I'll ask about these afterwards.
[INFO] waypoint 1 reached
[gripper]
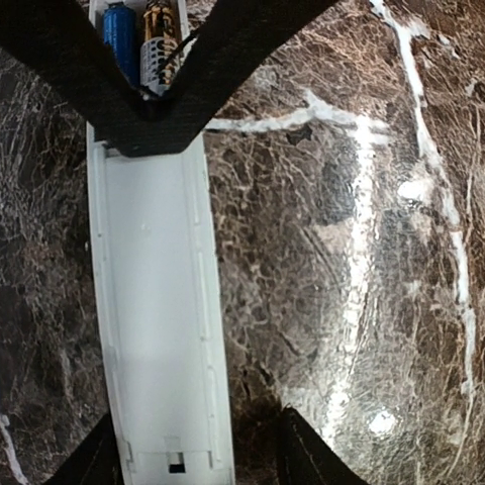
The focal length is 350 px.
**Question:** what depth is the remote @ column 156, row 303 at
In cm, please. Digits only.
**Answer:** 7.6

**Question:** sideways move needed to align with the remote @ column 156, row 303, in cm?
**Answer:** left 1.1

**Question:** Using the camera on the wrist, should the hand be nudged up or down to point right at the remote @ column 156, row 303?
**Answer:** up

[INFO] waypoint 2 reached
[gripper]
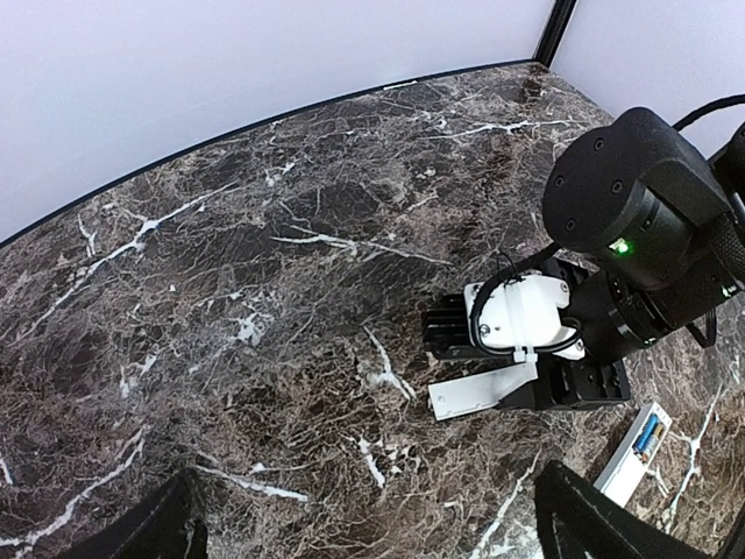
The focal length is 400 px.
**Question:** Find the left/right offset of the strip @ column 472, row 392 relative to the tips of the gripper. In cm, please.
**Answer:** right 8.4

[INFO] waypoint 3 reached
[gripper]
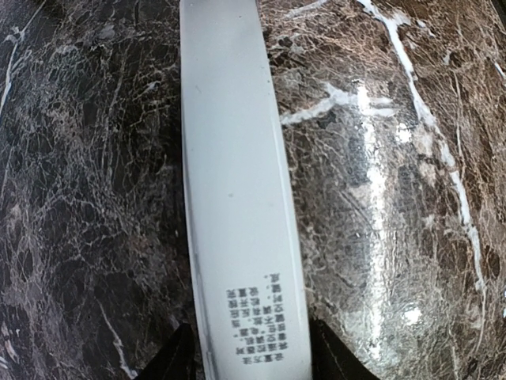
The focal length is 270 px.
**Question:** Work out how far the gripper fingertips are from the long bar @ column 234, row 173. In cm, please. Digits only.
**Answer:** 6.2

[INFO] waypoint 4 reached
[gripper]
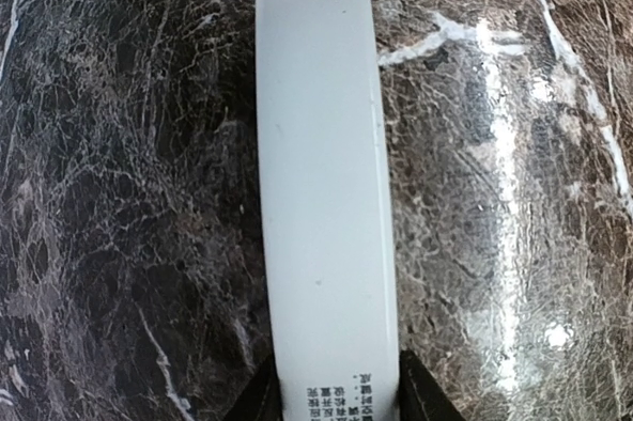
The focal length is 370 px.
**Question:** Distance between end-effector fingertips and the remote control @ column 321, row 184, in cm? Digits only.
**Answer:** 5.4

